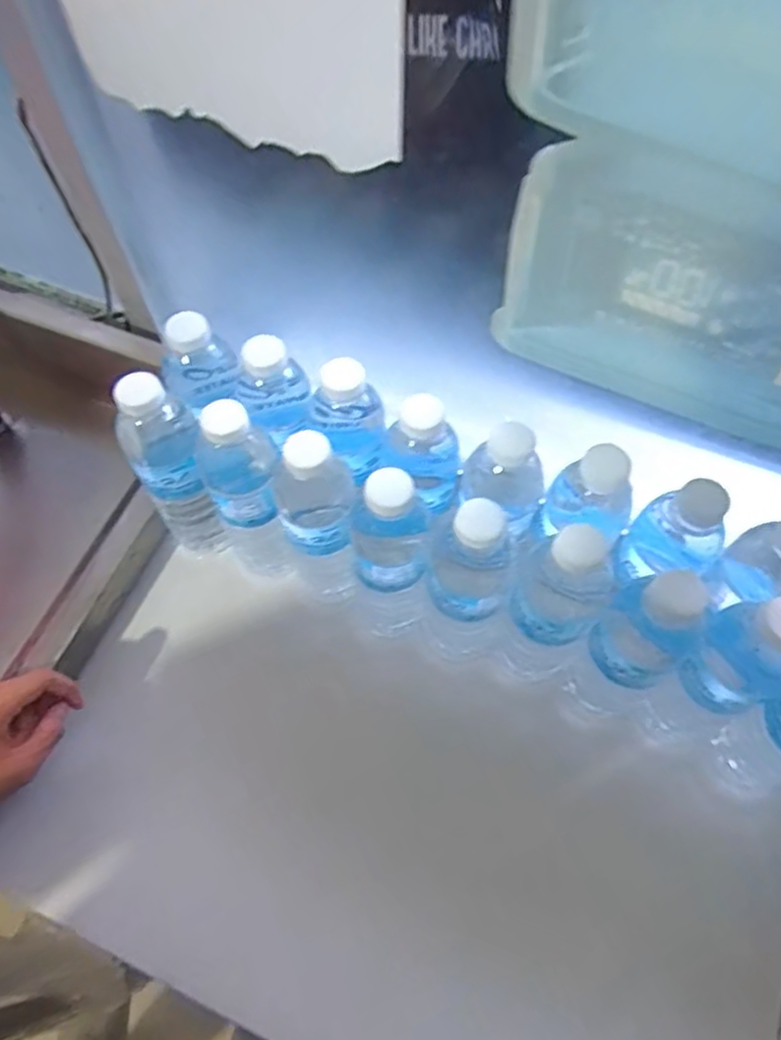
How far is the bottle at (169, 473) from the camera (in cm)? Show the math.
Edges: (141, 371), (190, 551)
True size ≈ 14.8 cm
Size in pixels = √((190 − 141)² + (551 − 371)²) = 187 px
Focal length ≈ 700 px
Distance = focal length × true size / size in pixels = 700 × 14.8 / 187 = 55.4 cm
